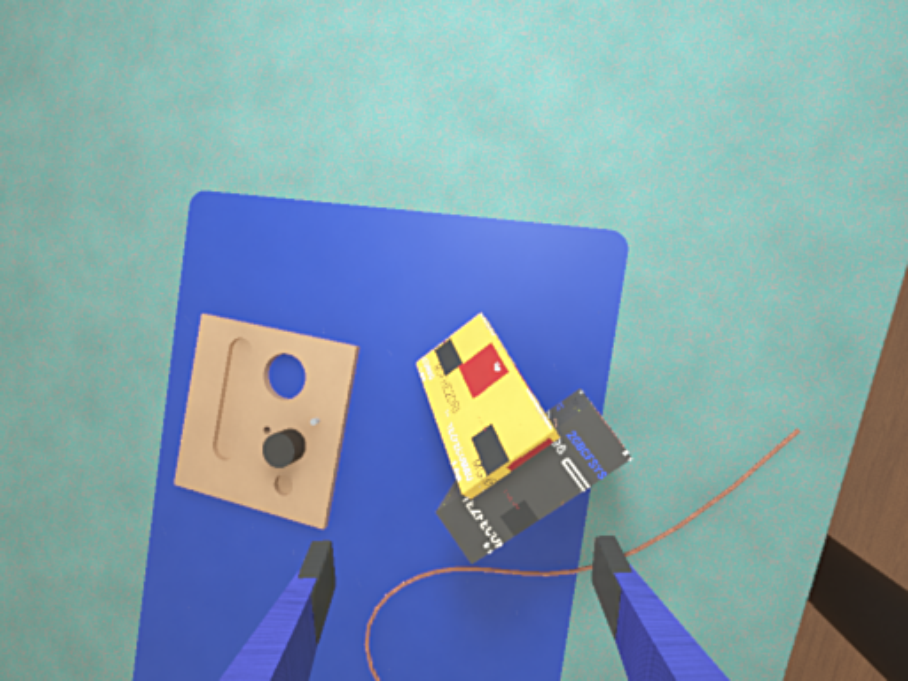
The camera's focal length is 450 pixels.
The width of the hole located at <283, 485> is 1.9 centimeters.
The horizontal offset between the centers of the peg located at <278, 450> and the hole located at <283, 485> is 3.9 centimeters.
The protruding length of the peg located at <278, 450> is 2.0 centimeters.
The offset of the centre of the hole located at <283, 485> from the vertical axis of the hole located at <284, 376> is 10.1 centimeters.
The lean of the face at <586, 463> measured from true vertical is 90°.
